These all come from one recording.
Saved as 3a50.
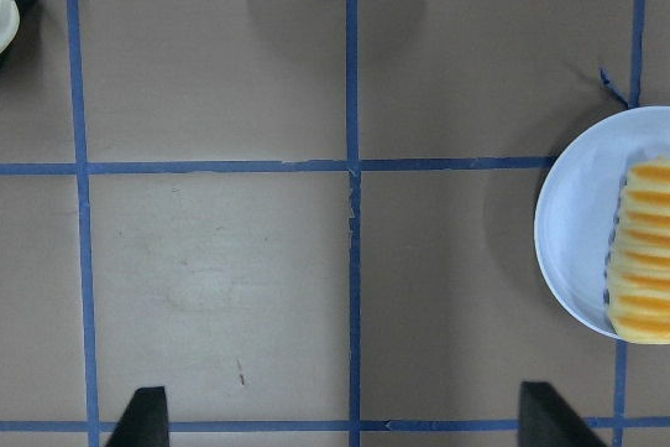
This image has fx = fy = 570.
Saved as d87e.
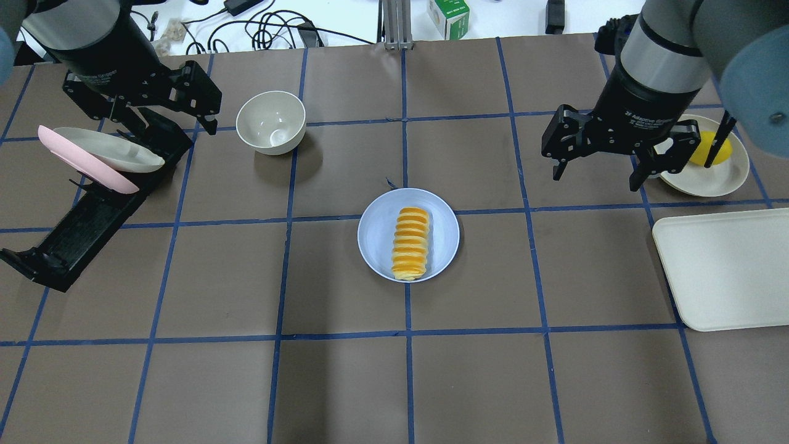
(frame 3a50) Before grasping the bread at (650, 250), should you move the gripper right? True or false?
true

